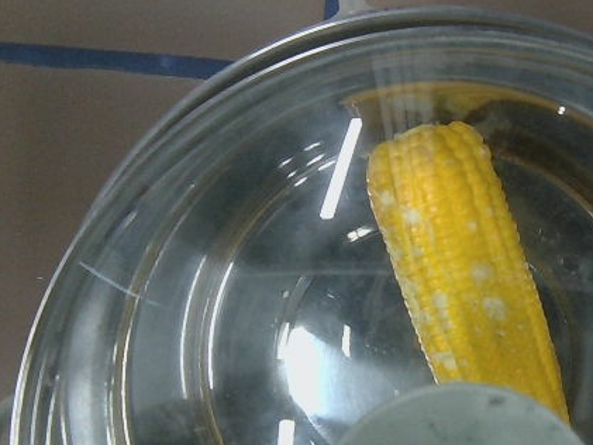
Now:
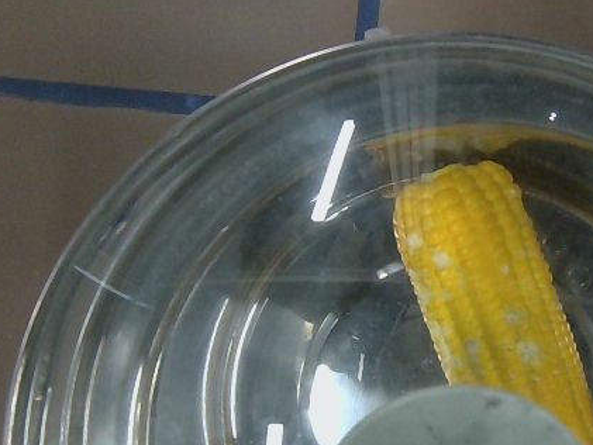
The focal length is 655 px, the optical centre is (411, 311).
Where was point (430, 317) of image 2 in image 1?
[401, 274]
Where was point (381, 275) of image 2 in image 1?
[355, 235]
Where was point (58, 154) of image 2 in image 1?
[37, 117]
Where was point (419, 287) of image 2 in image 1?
[390, 245]
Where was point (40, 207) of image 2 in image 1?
[21, 171]
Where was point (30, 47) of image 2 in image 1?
[4, 10]
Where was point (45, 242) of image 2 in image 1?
[29, 206]
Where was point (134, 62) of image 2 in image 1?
[109, 24]
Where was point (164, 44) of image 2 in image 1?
[137, 5]
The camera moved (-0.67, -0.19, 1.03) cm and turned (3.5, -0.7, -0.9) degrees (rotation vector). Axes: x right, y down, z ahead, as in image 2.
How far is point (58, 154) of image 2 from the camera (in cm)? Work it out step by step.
In image 1: (37, 117)
Lens distortion: small
Corrected for the turn = (37, 117) rotated by (-3.5, 0.7, 0.9) degrees = (56, 155)
Parallax in x = 56 - 58 = -2 px, too small to triangulate
Depth by eye ~ 30.8 cm
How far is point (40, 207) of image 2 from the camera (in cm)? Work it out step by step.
In image 1: (21, 171)
Lens distortion: small
Corrected for the turn = (21, 171) rotated by (-3.5, 0.7, 0.9) degrees = (38, 207)
Parallax in x = 38 - 40 = -2 px, too small to triangulate
Depth by eye ~ 31.1 cm
